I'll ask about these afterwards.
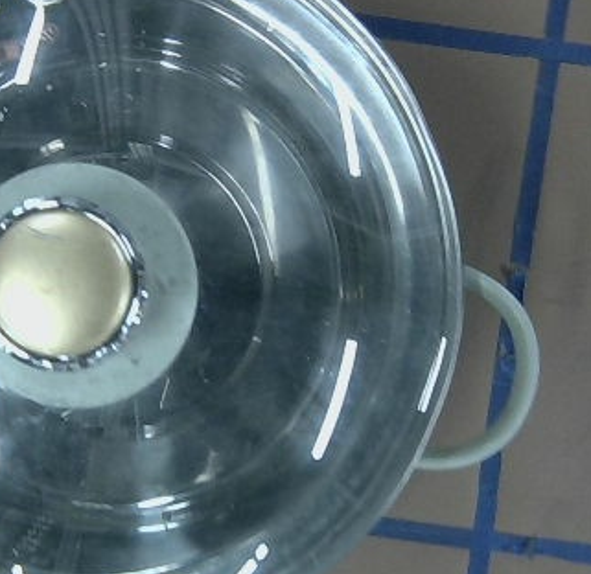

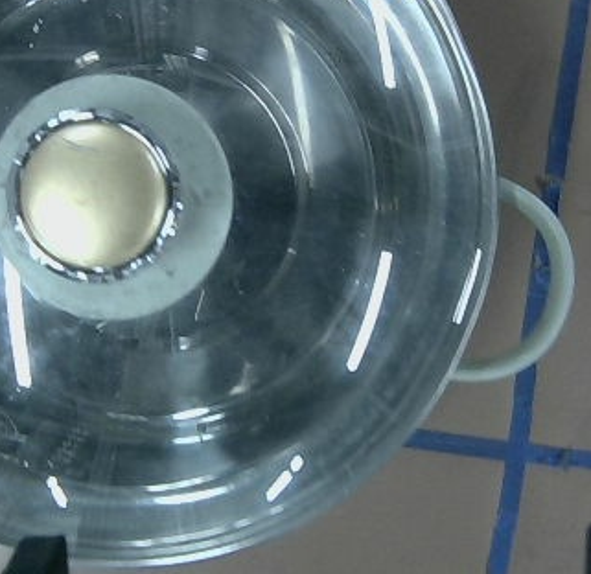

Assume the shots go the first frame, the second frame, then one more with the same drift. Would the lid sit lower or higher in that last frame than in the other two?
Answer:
higher
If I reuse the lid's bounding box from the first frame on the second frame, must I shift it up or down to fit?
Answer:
up
